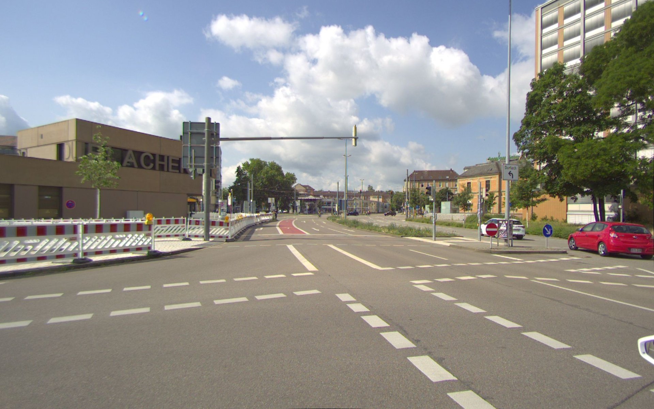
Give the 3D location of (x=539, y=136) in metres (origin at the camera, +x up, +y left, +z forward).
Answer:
(6.75, -20.81, 33.31)

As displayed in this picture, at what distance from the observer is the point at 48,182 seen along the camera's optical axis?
22119 mm

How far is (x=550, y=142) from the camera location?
104 ft

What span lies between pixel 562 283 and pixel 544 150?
30.5 meters

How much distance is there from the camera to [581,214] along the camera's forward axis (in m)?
44.4

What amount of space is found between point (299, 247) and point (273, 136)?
7393mm

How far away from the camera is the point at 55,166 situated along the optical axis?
73.7ft

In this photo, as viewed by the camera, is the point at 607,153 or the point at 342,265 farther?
the point at 607,153

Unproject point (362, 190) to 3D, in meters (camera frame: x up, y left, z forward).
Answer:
(3.40, -7.25, 72.87)

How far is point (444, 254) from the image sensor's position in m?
12.2

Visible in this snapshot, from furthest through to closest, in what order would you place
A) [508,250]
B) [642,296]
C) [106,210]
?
[106,210] → [508,250] → [642,296]

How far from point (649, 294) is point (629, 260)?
7.22 m

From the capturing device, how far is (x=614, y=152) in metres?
27.3

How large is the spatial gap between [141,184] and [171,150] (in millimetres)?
4194

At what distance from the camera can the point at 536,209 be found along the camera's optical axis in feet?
163

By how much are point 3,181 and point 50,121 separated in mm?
6479

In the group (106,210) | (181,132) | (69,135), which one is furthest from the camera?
(106,210)

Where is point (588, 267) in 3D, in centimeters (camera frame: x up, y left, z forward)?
(-174, -773, 1003)

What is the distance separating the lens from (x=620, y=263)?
11110mm

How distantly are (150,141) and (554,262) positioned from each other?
29.3 m

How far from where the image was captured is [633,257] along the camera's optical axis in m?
13.1

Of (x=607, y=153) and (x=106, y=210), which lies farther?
(x=607, y=153)

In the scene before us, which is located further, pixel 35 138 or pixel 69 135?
pixel 35 138
